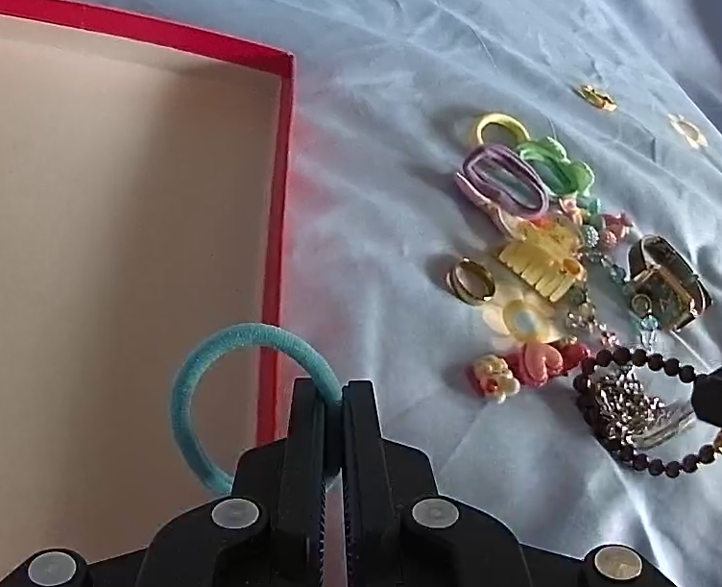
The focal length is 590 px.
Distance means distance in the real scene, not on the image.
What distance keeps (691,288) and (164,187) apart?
29.5 centimetres

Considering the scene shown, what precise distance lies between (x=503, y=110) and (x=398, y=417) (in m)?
0.208

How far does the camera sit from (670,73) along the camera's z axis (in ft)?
1.820

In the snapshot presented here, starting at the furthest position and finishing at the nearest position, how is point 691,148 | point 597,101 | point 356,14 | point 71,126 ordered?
point 691,148, point 597,101, point 356,14, point 71,126

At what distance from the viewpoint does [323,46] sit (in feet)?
1.032

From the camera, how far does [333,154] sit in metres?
0.286

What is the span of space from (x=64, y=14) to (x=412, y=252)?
0.213m

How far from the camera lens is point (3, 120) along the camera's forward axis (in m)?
0.225

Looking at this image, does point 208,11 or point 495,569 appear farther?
point 208,11

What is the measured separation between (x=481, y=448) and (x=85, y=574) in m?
0.165

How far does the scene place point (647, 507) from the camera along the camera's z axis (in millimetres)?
207

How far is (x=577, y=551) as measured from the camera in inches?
7.33

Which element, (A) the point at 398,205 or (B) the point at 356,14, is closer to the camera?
(A) the point at 398,205

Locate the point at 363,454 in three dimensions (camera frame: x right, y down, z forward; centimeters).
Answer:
(0.1, 2.7, 9.6)

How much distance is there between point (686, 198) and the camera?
35.3 centimetres

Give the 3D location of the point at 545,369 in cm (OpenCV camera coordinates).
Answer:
(7.6, 3.2, 23.4)

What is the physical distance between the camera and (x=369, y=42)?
1.055ft

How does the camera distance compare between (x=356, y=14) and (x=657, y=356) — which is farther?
(x=356, y=14)

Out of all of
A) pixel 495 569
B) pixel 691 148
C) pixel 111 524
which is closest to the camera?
pixel 495 569

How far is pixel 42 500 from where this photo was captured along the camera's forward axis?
15.1 cm

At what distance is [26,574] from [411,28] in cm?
38.6

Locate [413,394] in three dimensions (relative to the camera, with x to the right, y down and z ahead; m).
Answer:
(0.019, 0.037, 0.216)

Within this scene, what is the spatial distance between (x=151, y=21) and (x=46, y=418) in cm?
20.2
